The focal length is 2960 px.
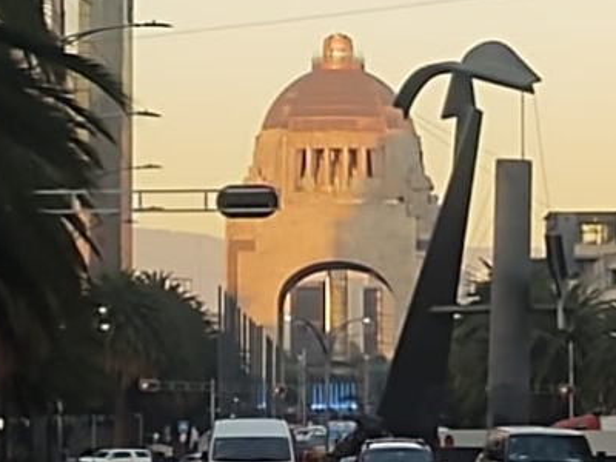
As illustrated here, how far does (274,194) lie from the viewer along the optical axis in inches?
2594

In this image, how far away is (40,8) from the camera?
3099cm

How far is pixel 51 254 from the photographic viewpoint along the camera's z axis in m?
25.2

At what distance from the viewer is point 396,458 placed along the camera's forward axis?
194 ft

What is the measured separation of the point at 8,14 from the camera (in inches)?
1173

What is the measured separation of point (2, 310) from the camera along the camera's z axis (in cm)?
3510
